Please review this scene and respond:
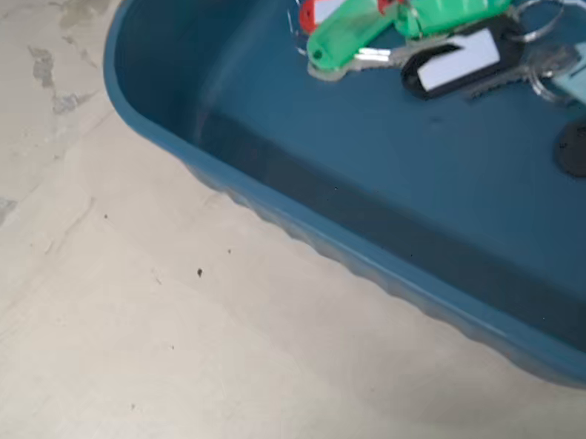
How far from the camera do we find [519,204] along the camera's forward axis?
217 millimetres

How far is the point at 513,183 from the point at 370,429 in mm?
108

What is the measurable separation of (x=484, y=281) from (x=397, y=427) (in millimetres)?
62

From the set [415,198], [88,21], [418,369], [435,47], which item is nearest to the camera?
[418,369]

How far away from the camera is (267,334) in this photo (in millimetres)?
214

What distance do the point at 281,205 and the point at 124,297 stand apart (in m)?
0.116

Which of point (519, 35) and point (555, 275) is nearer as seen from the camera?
point (555, 275)

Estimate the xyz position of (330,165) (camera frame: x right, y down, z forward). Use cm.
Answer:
(1.5, -2.2, 24.1)

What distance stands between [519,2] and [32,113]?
0.267 m

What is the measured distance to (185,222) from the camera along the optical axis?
0.247m

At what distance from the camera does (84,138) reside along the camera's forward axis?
0.285m

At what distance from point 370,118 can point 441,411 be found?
0.126 m

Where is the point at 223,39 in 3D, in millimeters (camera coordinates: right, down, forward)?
(-39, -86, 271)

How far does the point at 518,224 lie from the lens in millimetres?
213

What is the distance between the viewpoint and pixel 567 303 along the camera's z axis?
19.8 centimetres

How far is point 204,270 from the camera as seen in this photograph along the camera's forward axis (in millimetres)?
234

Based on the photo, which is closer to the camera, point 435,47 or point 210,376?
point 210,376

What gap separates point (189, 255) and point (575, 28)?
0.189 metres

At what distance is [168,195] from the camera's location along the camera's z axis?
0.840 feet

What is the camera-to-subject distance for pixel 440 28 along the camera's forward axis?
10.01 inches

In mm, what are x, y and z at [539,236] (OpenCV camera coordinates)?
(92, 8, 210)

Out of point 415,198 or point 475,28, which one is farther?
point 475,28

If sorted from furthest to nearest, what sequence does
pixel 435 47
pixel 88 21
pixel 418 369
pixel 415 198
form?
1. pixel 88 21
2. pixel 435 47
3. pixel 415 198
4. pixel 418 369
